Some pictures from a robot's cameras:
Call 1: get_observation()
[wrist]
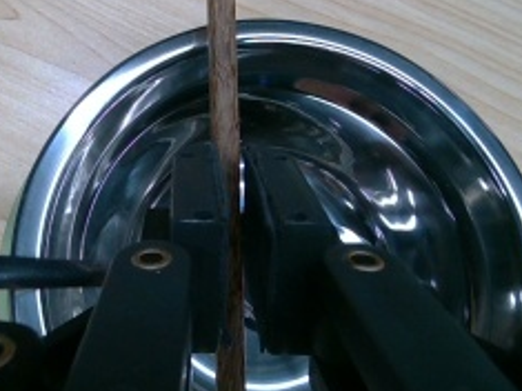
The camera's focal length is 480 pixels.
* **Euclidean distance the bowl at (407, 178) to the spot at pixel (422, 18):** 102 mm
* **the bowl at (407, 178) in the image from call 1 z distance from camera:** 156 mm
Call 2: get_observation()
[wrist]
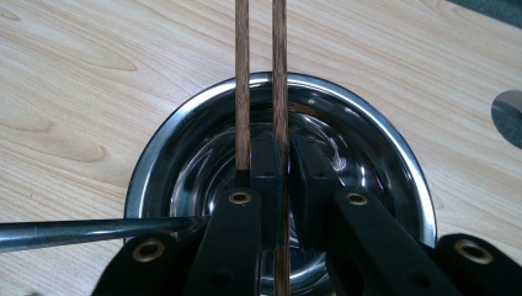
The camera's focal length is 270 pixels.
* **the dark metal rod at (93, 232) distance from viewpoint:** 91 mm
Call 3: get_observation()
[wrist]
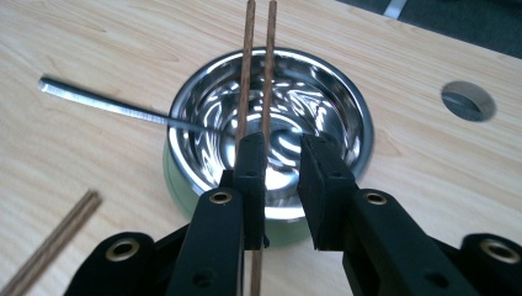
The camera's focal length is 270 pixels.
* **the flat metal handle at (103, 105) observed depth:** 248 mm
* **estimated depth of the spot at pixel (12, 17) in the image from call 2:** 199 mm
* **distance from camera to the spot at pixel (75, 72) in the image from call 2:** 189 mm
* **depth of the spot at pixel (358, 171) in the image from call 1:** 161 mm
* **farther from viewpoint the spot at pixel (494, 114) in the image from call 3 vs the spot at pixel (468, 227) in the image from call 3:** the spot at pixel (494, 114) in the image from call 3
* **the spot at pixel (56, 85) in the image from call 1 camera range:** 178 mm
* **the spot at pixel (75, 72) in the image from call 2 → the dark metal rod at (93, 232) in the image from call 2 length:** 148 mm
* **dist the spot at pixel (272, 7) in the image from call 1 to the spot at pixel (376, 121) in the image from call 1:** 85 mm
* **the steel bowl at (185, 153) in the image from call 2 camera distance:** 137 mm
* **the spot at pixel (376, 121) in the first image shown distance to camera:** 155 mm
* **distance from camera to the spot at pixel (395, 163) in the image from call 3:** 223 mm
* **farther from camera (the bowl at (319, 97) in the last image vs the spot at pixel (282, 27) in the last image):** the spot at pixel (282, 27) in the last image
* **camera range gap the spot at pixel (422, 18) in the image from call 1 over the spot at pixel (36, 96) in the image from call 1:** 48 mm
